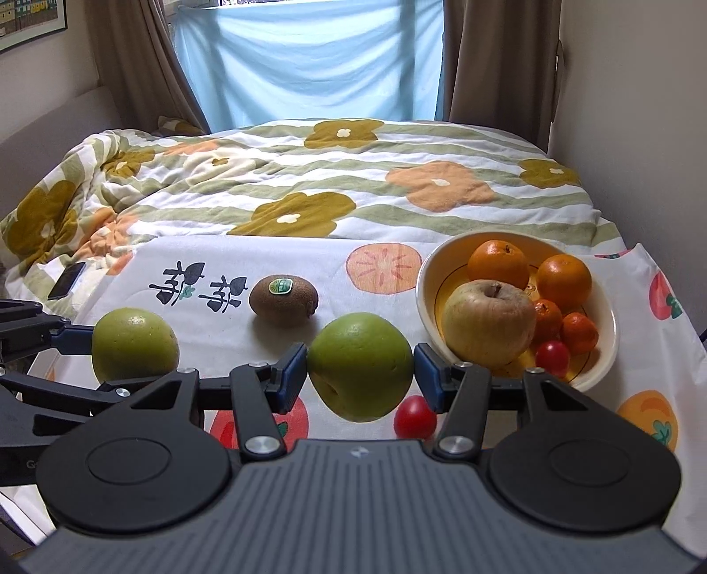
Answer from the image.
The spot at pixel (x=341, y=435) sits 215 mm from the camera.
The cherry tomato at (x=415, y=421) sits 201 mm from the camera.
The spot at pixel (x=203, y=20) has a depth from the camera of 1116 mm.
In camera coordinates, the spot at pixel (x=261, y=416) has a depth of 68 mm.
